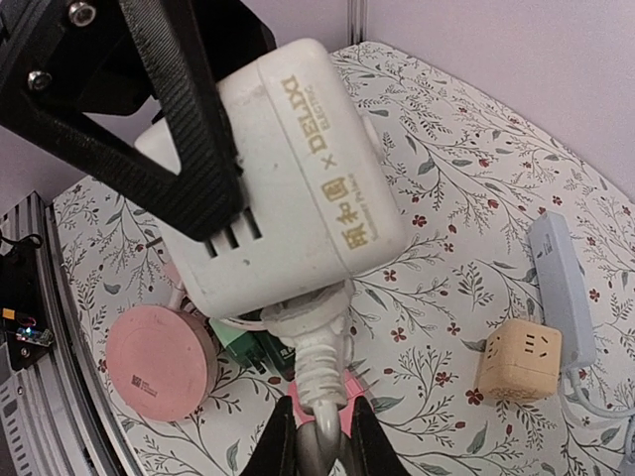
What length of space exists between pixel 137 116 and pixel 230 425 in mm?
485

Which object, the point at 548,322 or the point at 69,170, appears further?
the point at 69,170

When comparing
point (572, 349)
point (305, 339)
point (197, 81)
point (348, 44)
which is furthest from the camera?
point (348, 44)

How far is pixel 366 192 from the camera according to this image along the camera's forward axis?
0.07 metres

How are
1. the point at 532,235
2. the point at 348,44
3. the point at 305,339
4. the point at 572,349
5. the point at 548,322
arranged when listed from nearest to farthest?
the point at 305,339 → the point at 572,349 → the point at 548,322 → the point at 532,235 → the point at 348,44

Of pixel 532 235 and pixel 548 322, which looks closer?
pixel 548 322

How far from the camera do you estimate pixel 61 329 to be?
307 mm

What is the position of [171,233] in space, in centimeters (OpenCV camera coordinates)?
(-3.7, -0.1, 7.9)

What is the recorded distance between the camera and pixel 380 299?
319mm

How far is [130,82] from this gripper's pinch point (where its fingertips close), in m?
0.14

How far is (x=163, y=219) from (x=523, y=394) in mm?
282

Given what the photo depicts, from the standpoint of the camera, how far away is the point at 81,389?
0.27m

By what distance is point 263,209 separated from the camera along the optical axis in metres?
0.07

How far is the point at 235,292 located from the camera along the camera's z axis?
80 mm

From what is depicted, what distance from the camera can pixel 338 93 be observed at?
66mm

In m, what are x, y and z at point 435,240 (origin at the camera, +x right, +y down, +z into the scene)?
(0.126, 0.005, 0.354)

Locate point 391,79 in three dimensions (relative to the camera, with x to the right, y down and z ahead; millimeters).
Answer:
(129, -277, 548)

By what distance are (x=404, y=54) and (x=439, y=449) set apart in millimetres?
677

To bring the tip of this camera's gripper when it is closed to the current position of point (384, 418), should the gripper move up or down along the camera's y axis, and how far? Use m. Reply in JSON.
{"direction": "down", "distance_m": 0.102}

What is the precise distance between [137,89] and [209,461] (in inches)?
11.04

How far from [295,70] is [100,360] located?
35.3cm

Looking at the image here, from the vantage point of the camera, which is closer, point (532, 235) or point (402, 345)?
point (402, 345)

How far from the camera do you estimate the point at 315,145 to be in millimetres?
68

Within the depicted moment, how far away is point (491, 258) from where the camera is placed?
1.108 ft

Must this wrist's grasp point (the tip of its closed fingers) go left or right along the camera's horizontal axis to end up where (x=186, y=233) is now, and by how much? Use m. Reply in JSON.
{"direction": "left", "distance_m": 0.031}

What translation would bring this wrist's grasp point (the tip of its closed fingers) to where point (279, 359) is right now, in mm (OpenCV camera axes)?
(-30, 38, 143)

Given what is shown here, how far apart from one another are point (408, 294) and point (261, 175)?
0.28m
